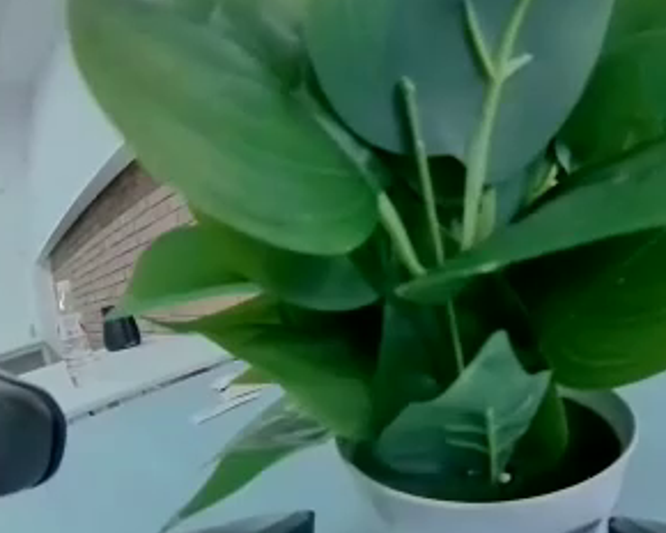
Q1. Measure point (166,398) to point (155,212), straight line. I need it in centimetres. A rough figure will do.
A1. Looks like 96 cm.

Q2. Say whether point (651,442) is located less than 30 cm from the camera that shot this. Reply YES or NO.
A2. YES

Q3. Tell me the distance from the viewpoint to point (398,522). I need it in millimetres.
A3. Roughly 72 mm from the viewpoint.

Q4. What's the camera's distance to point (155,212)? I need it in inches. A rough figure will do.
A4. Roughly 51 in.

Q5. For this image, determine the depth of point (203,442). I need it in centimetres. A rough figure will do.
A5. Somewhere near 32 cm.

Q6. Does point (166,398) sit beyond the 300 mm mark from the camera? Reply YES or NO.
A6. YES

